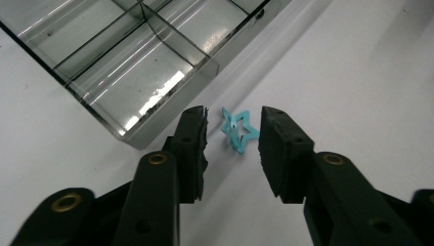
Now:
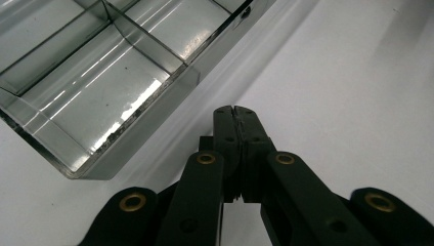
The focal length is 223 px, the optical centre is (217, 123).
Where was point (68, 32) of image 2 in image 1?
[109, 29]
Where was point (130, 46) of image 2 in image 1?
[160, 42]
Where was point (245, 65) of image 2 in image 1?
[258, 60]
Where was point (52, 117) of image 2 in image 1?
[96, 99]
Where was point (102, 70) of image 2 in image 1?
[137, 61]
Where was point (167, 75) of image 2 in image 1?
[190, 67]
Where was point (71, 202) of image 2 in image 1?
[110, 168]
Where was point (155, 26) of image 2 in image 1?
[182, 24]
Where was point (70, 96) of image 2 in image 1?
[110, 83]
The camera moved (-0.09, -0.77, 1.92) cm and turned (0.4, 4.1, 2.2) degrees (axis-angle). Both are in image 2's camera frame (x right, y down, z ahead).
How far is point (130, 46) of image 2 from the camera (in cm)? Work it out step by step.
Match in image 1: (160, 42)
Lens distortion: small
Corrected for the turn = (160, 42) rotated by (-0.4, -4.1, -2.2) degrees = (140, 45)
Shift in x = 140 − 130 = 10 px
Pixels from centre = 140 − 217 = -77 px
Depth = (focal length × move right − pixels from centre × move ahead) ÷ shift = (223 × (-0.09) − (-77) × 1.92) ÷ 10 = (-20.07 − (-147.84)) ÷ 10 = 127.77 ÷ 10 = 12.8 cm
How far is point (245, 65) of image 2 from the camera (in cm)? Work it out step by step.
Match in image 1: (258, 60)
Lens distortion: small
Corrected for the turn = (258, 60) rotated by (-0.4, -4.1, -2.2) degrees = (239, 61)
Shift in x = 239 − 245 = -6 px, too small to triangulate
Depth ≈ 13.7 cm
